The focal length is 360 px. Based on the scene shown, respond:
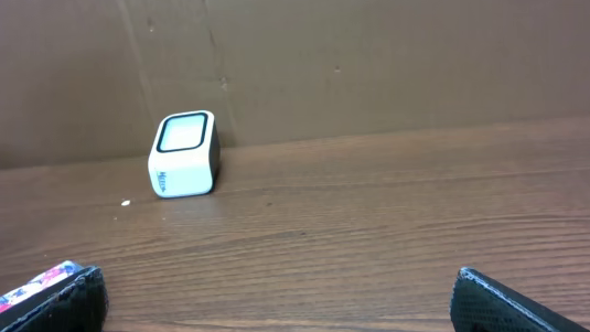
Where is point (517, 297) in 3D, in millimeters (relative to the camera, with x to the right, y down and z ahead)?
(46, 27, 77)

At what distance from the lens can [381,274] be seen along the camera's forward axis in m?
0.341

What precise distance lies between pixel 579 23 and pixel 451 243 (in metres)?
0.416

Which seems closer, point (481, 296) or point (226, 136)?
point (481, 296)

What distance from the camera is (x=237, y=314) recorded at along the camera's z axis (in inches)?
12.55

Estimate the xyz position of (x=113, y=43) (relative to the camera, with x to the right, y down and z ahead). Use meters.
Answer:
(-0.313, -0.210, 0.591)

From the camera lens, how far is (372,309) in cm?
30.8

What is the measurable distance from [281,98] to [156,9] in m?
0.251

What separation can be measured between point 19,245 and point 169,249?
226mm

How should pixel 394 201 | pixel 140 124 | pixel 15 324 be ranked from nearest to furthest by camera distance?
pixel 15 324
pixel 394 201
pixel 140 124

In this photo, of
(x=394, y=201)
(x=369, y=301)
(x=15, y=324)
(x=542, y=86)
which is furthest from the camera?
(x=542, y=86)

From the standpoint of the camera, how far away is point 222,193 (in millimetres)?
510

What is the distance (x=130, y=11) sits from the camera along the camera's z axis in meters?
0.565

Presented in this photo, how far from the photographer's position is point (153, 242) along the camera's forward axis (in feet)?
1.406

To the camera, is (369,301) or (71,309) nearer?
(71,309)

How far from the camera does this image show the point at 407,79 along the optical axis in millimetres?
585

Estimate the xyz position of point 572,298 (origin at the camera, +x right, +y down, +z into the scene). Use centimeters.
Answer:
(22.0, 10.5, 29.5)

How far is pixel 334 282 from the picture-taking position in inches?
13.32

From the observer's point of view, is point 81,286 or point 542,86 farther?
point 542,86

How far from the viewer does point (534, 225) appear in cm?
37.5

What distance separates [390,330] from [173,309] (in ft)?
0.638

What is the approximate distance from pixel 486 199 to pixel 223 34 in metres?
0.447

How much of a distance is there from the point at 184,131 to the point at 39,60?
338 mm
